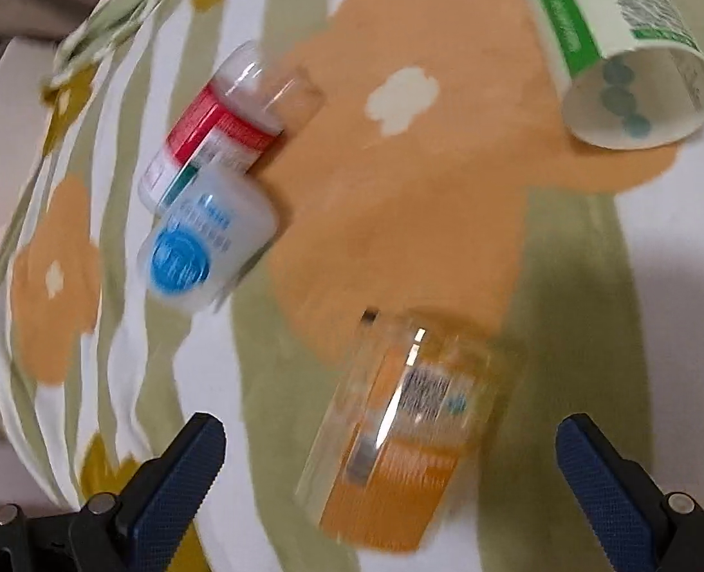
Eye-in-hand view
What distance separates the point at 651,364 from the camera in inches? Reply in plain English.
Close to 4.1 inches.

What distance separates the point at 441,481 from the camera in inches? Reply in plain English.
Close to 4.4 inches.

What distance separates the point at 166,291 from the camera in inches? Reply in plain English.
Close to 7.9 inches.

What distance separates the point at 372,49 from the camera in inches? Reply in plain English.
Close to 8.1 inches.

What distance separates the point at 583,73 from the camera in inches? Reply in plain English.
Close to 3.5 inches.

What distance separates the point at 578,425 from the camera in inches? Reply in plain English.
Close to 3.4 inches.

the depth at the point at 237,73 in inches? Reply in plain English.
It's roughly 8.2 inches from the lens.

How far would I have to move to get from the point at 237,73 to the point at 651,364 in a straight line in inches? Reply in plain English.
Straight line: 10.0 inches.

